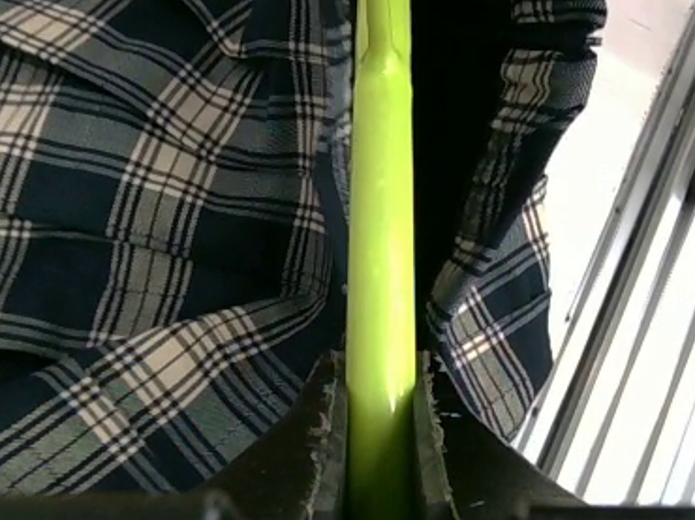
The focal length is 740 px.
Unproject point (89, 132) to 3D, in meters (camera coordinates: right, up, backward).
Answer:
(-0.124, 0.062, -0.361)

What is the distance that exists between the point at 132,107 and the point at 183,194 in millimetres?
49

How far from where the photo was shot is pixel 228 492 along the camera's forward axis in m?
0.081

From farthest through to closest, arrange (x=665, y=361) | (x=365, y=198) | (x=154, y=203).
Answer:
(x=665, y=361) → (x=154, y=203) → (x=365, y=198)

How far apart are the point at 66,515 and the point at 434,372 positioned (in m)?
0.099

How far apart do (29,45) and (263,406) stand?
0.689 ft

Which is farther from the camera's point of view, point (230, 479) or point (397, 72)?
point (397, 72)

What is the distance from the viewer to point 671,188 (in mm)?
446

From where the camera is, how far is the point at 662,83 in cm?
46.7

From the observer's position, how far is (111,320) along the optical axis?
354 millimetres

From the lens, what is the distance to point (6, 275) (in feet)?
1.162

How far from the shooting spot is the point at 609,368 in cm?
41.4

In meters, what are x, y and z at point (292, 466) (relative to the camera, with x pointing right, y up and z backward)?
(-0.007, -0.025, -0.089)

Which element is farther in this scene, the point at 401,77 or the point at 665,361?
the point at 665,361

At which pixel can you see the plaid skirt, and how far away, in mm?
(66, 207), 357 mm

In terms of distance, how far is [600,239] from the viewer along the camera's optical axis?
17.19 inches

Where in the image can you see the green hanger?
(382, 207)

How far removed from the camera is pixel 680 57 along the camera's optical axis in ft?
1.562

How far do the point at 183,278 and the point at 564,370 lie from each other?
219 millimetres
